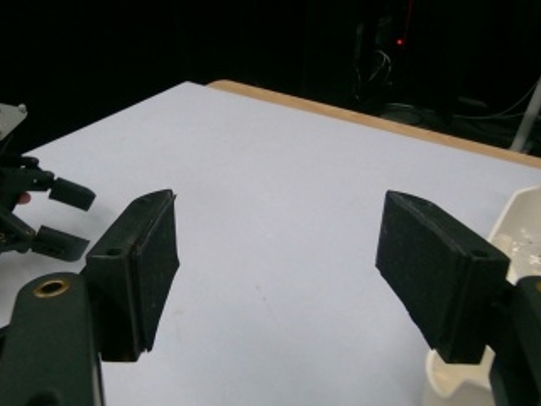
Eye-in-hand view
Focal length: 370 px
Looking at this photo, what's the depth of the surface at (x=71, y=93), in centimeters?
Approximately 107.9 cm.

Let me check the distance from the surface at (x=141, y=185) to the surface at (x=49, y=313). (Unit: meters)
Approximately 0.410 m.

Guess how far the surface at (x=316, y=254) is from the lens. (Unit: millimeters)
Approximately 344 mm.

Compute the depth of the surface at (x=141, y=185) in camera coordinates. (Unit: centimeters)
Approximately 44.7 cm.

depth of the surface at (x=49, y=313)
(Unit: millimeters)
Approximately 58 mm.

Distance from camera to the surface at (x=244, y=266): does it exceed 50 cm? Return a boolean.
False

